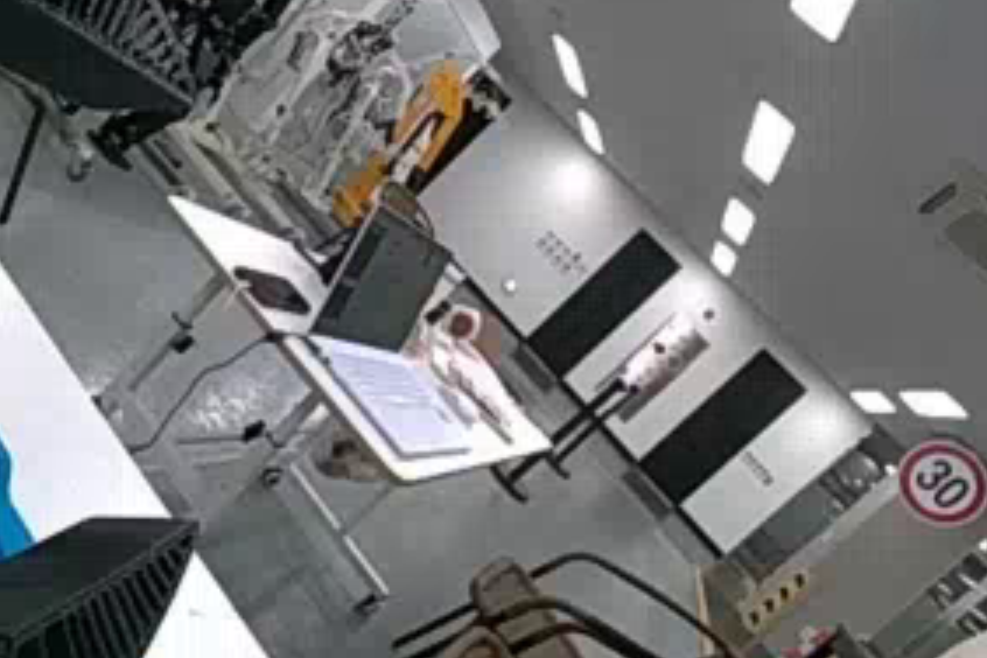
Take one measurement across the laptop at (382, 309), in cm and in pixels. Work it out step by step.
Actual span ≈ 36.8 cm
Opposite edges: (372, 212), (397, 452)
Apparent span = √((397 - 372)² + (452 - 212)²) = 241 px
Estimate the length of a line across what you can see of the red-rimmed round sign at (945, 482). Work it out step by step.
Actual span ≈ 45.6 cm
Opposite edges: (945, 442), (945, 526)
Apparent span = 526 - 442 = 84 px
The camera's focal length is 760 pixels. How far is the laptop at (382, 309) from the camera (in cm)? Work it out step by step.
Distance from the camera = focal length · actual span / apparent span = 760 · 36.8 / 241 = 116.0 cm
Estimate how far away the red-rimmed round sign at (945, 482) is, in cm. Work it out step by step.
Distance from the camera = focal length · actual span / apparent span = 760 · 45.6 / 84 = 412.6 cm
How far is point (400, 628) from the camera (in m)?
2.266
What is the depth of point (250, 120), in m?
5.353
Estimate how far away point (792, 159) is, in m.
4.972
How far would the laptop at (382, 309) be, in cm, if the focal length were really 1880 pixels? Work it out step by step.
Distance from the camera = focal length · actual span / apparent span = 1880 · 36.8 / 241 = 287.1 cm
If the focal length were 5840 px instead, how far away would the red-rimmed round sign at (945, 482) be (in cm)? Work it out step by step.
Distance from the camera = focal length · actual span / apparent span = 5840 · 45.6 / 84 = 3170.3 cm
